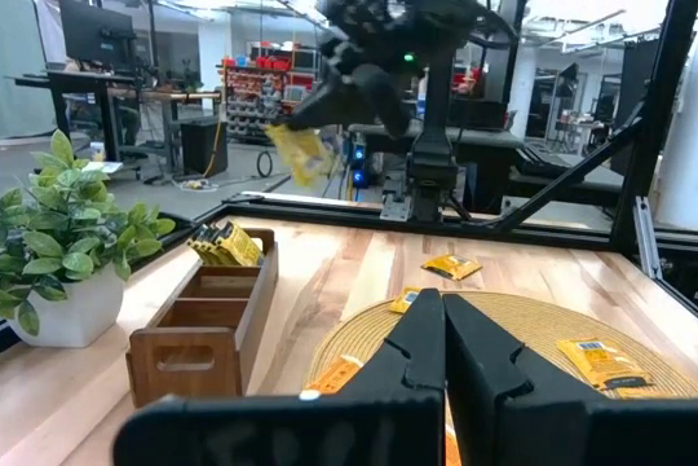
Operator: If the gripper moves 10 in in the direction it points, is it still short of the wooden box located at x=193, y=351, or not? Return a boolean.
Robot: False
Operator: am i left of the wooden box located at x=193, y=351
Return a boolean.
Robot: False
